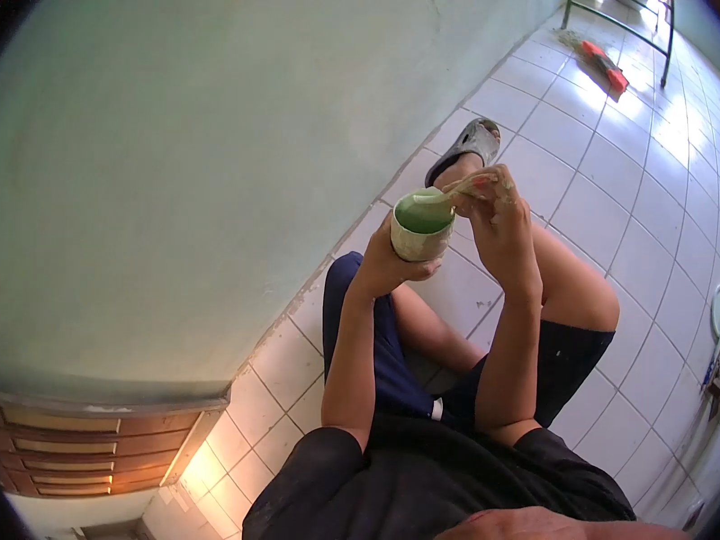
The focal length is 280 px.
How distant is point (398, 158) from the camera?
0.72 m

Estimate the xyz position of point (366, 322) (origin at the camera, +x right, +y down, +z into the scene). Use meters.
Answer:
(0.010, 0.080, 0.421)

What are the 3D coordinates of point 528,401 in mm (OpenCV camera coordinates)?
(239, 188, 308)

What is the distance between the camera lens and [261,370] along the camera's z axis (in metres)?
0.77

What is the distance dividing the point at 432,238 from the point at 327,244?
1.470 ft

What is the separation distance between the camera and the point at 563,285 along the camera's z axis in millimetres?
347

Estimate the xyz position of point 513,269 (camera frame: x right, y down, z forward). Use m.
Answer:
(0.160, -0.001, 0.257)

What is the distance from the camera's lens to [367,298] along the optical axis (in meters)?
0.42

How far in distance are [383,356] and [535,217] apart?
519 millimetres

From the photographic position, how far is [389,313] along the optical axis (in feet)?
1.75

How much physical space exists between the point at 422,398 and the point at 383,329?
15.6 centimetres

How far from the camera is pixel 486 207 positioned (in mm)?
281

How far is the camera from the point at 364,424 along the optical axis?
1.312 ft

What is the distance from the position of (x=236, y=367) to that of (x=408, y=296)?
62.1 centimetres

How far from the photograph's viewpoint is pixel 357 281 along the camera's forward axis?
420 mm

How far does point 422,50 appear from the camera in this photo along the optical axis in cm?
50.4
